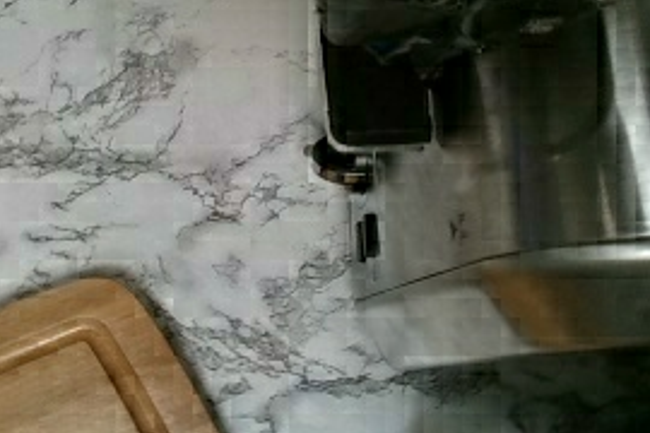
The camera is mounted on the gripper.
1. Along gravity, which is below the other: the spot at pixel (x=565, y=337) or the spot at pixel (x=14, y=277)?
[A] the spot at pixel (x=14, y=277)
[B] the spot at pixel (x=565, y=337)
A
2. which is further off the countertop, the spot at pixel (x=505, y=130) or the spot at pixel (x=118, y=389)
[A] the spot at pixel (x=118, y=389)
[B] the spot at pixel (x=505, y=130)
B
